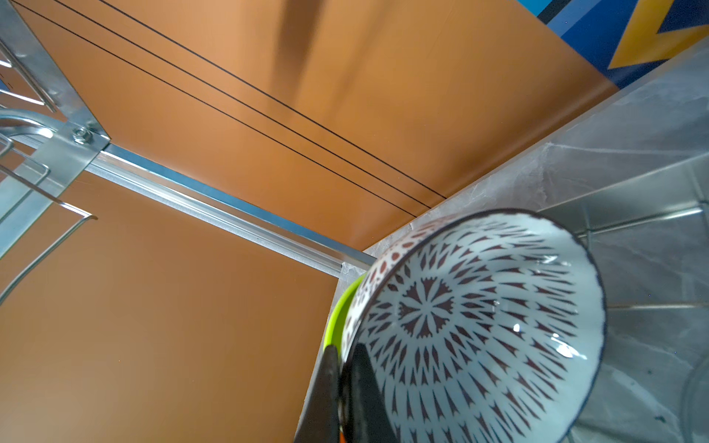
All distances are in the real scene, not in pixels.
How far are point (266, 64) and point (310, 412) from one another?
32.0cm

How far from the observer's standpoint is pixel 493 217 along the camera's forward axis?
10.6cm

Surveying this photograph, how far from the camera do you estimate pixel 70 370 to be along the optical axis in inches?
18.49

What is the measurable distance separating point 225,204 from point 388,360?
0.175 metres

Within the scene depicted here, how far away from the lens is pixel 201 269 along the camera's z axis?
0.607 m

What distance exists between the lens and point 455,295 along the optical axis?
0.440ft

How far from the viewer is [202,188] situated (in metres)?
0.214

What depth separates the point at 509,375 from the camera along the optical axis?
12.8cm

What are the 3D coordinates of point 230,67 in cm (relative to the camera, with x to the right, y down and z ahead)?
(-14.3, -17.0, 30.5)

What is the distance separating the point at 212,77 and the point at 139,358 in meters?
0.542

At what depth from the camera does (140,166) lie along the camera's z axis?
0.202 m

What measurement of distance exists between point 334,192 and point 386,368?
14.09 inches

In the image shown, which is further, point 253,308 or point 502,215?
point 253,308

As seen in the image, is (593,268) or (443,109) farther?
(443,109)

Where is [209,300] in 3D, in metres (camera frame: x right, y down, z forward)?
(-0.327, 0.186, 0.590)

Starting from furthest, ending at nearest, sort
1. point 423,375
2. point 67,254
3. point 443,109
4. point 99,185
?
point 99,185 > point 67,254 > point 443,109 > point 423,375

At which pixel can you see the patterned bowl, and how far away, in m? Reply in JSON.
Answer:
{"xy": [479, 326], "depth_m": 0.135}

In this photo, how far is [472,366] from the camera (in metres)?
0.133
